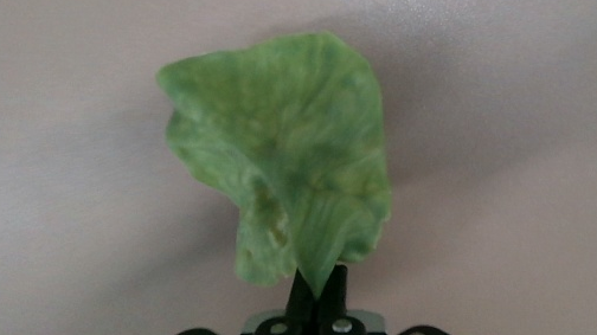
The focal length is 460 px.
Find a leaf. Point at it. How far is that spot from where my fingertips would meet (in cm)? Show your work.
Where the fingertips would meet: at (322, 288), depth: about 16.4 cm
Leaf: at (276, 124), depth: about 16.4 cm
Forward = object depth - fingertip depth = 16.4 - 16.4 = 0.0 cm
Right of the fingertips: about -1.6 cm
Down from the fingertips: about -5.9 cm
Straight-line distance = sqrt(forward^2 + right^2 + down^2) = sqrt(0.0^2 + (-1.6)^2 + (-5.9)^2) = 6.1 cm
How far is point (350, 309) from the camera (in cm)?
24.7
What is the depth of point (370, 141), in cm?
17.0
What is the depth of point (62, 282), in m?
0.250
